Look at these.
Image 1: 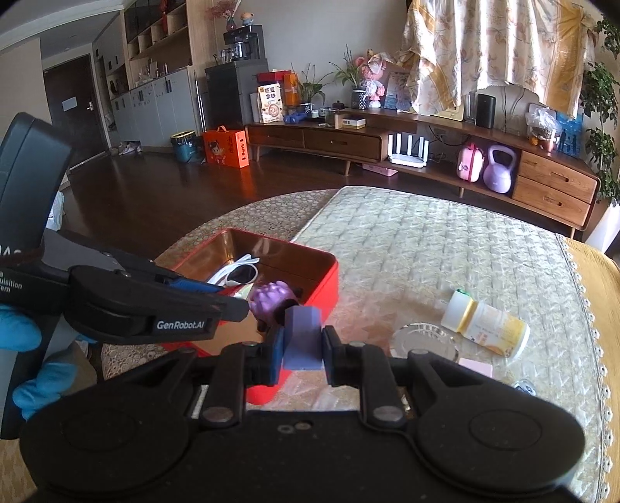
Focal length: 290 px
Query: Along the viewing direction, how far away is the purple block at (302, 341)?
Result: 5.2 inches from the camera.
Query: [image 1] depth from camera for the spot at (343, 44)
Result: Maybe 63.5 inches.
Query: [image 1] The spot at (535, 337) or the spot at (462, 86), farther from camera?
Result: Farther: the spot at (462, 86)
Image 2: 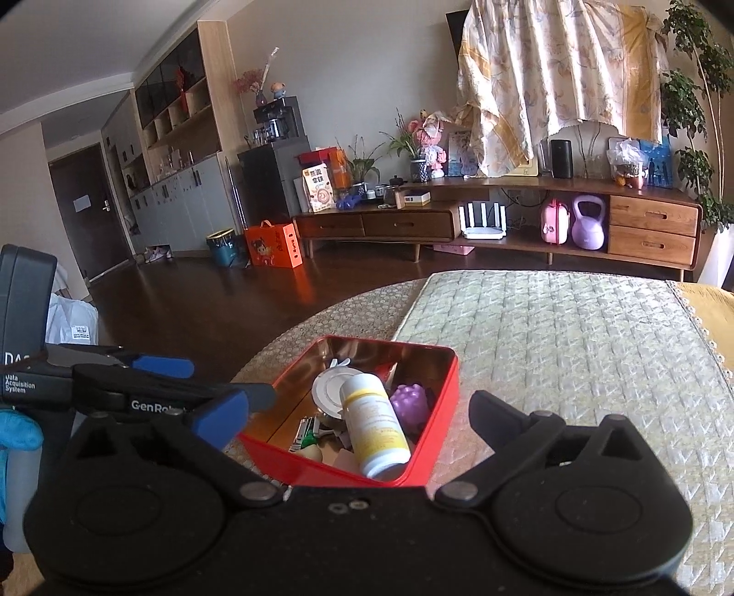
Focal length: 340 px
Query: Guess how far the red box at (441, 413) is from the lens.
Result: It's 12.0 inches away.
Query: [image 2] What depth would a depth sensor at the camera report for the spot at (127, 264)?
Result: Around 165.7 inches.
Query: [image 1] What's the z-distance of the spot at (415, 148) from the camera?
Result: Maybe 65.3 inches.
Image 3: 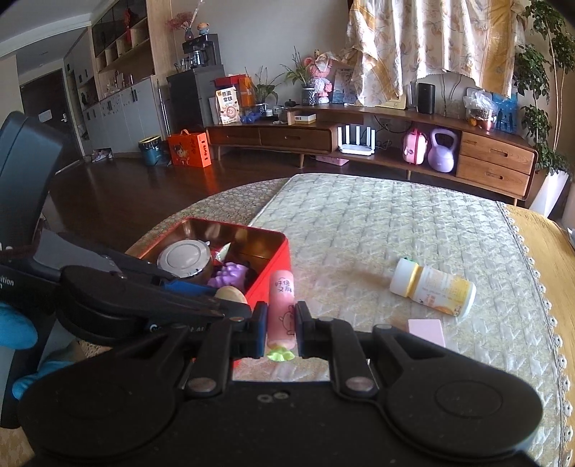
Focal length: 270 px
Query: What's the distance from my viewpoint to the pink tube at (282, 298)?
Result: Maybe 5.7 inches.
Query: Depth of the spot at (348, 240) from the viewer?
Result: Depth: 16.6 inches.
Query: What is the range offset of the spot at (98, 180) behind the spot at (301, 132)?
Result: Around 35.9 inches, I think.
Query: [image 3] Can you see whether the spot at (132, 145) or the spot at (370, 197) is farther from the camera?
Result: the spot at (132, 145)
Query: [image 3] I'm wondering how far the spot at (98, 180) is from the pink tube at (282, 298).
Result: Roughly 136.8 inches in a straight line.
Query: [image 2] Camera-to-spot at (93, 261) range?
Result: The spot at (93, 261) sits about 149.9 inches away.
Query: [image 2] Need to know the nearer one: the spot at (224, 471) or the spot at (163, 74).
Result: The spot at (224, 471) is nearer.
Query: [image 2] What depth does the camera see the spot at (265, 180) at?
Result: Approximately 91.1 inches.
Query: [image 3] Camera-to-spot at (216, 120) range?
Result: About 83.9 inches.
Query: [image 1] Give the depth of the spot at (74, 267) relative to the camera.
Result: It's roughly 3.8 inches from the lens.
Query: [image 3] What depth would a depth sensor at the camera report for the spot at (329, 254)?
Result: I'd say 15.7 inches.
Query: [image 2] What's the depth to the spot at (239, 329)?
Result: It's 70.7 inches away.
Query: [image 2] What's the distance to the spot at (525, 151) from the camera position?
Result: Somewhere near 59.0 inches.
